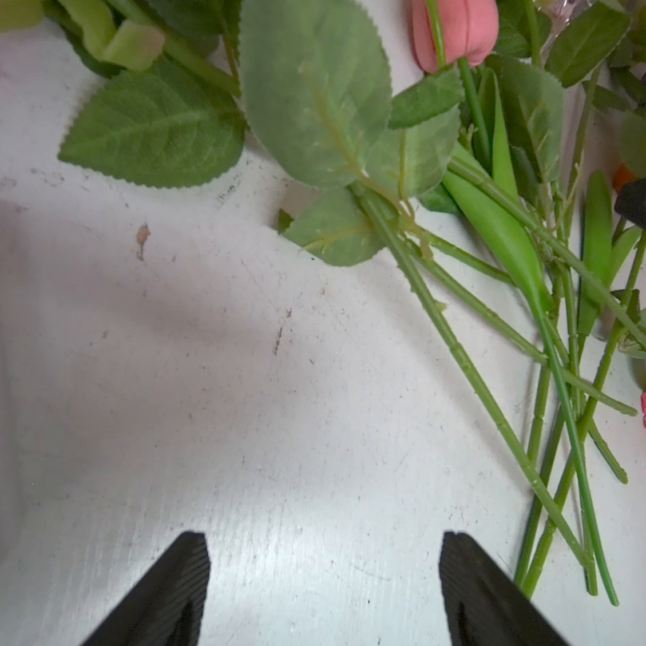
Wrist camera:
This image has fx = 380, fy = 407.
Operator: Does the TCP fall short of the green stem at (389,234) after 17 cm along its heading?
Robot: Nope.
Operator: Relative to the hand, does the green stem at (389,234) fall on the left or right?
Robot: Right.
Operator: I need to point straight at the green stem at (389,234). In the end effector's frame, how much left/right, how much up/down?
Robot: Right by 2.5 cm, up by 5.6 cm.
